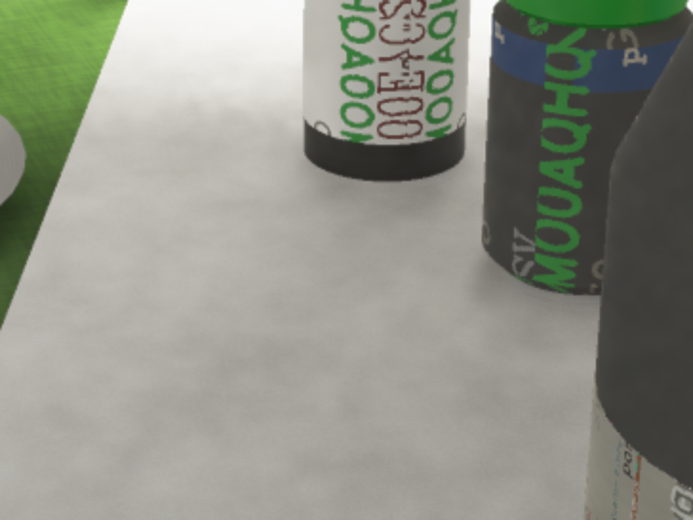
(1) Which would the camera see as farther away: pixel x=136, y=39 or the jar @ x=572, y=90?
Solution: pixel x=136, y=39
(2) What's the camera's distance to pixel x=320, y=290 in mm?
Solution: ~618 millimeters
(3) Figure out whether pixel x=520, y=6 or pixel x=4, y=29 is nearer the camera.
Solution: pixel x=520, y=6
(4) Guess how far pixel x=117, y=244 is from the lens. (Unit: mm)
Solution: ~645 millimeters
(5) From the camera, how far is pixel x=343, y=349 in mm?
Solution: ~584 millimeters
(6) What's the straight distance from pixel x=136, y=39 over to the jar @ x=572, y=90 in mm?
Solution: ~296 millimeters
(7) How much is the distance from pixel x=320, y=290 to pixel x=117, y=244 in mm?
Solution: ~77 millimeters
